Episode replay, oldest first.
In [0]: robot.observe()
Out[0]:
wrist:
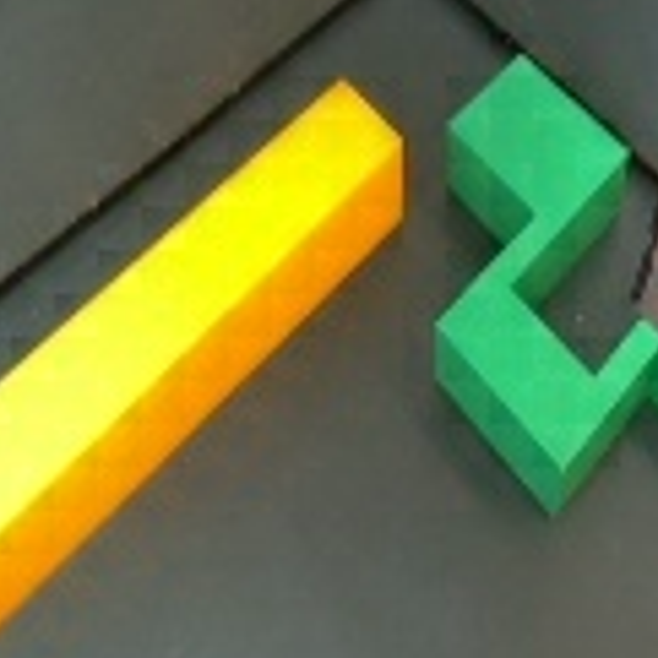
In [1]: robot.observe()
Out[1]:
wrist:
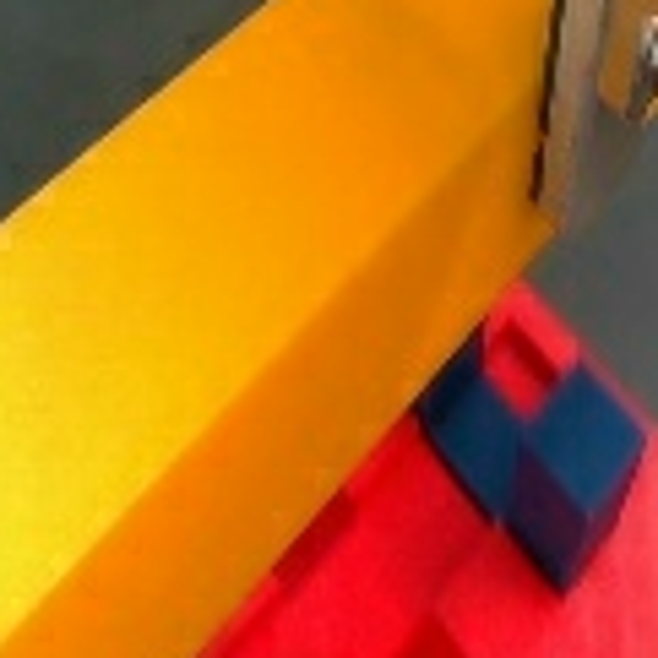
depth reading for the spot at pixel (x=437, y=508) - 32.6 cm
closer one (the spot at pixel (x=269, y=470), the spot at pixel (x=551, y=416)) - the spot at pixel (x=269, y=470)
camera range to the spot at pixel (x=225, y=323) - 11.9 cm
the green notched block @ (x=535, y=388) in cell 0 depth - 29.1 cm
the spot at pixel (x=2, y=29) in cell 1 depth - 40.9 cm
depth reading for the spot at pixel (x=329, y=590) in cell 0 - 30.2 cm
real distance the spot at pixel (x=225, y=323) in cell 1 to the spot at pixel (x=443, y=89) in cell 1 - 4.5 cm
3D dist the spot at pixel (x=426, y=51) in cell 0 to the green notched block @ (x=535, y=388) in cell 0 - 16.5 cm
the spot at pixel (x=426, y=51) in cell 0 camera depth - 40.6 cm
